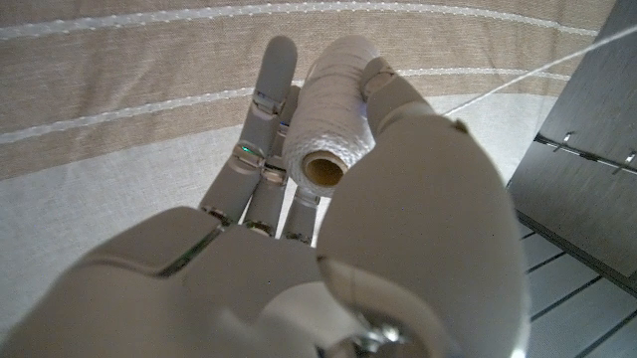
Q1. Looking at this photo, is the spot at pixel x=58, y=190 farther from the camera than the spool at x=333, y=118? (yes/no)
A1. yes

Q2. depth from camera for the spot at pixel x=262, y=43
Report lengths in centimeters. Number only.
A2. 35.2

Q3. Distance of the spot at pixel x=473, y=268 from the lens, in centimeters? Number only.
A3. 4.7

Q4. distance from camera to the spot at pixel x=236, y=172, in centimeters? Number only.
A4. 10.4

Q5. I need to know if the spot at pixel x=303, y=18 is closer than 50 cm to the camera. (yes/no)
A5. yes

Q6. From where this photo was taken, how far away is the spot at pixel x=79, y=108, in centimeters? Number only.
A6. 30.6

